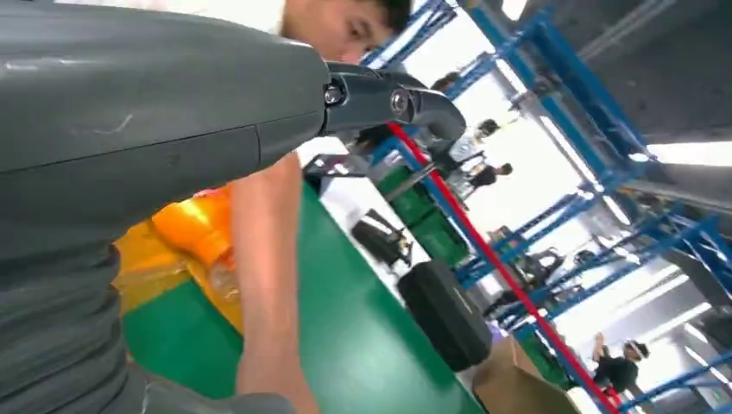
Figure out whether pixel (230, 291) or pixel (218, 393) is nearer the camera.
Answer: Pixel (218, 393).
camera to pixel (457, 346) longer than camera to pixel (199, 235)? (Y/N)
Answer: Y.
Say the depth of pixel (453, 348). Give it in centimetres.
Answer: 83.5 cm.
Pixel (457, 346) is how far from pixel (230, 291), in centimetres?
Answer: 57.7 cm.
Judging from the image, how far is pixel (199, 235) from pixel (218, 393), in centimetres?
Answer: 16.7 cm.
